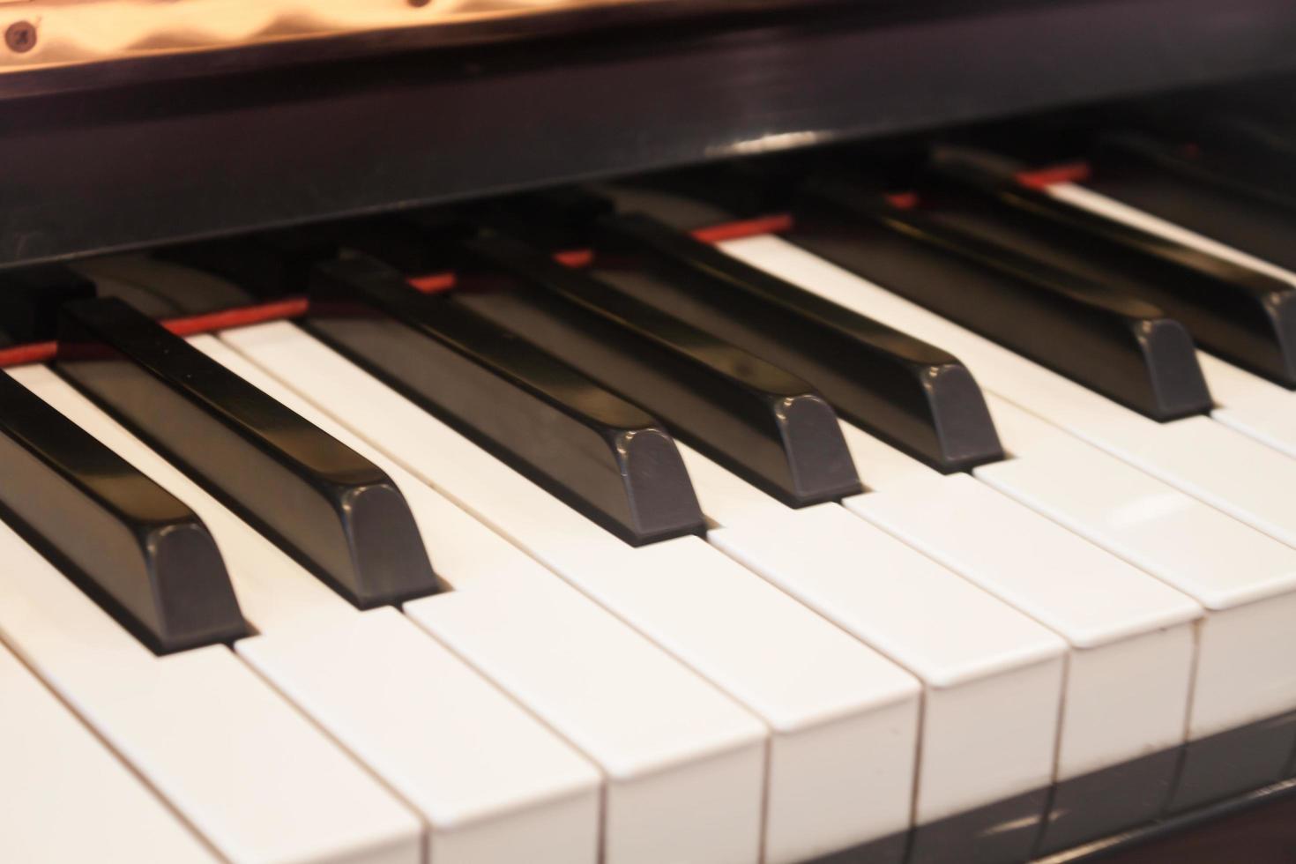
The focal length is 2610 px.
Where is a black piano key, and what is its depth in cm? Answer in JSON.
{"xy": [1009, 298], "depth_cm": 40.6}
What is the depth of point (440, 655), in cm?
30.9
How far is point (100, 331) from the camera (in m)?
0.363
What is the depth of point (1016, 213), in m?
0.439
